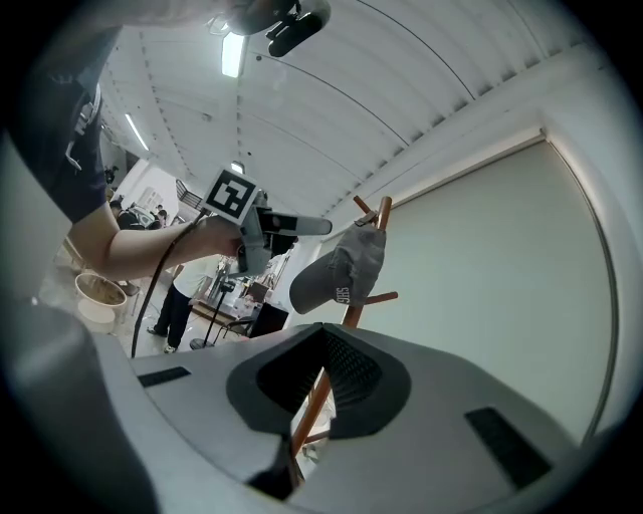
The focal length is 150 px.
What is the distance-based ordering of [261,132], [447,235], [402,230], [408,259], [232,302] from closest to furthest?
[447,235] → [408,259] → [402,230] → [261,132] → [232,302]

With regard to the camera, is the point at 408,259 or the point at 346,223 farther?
the point at 346,223

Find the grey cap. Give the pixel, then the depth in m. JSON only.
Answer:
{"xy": [347, 269], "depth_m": 0.303}

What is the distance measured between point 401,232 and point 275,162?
2.095m

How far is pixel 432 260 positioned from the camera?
3.010ft

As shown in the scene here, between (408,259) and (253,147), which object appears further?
(253,147)

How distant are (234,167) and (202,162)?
178.6 centimetres

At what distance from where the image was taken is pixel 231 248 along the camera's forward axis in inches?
8.46

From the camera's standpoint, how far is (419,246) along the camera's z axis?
1070 millimetres

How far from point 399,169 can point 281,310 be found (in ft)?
7.863

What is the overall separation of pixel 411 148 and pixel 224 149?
288.9 cm

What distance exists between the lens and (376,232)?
0.352 meters

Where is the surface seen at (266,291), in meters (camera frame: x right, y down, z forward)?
(-1.734, 1.222, 4.561)

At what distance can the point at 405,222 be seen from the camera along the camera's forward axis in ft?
4.328

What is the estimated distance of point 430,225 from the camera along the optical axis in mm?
1037

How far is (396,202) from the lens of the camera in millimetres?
1489

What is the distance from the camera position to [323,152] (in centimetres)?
171.4

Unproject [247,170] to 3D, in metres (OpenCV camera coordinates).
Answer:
(-1.427, -1.594, 2.555)

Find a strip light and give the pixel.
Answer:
(233, 55)
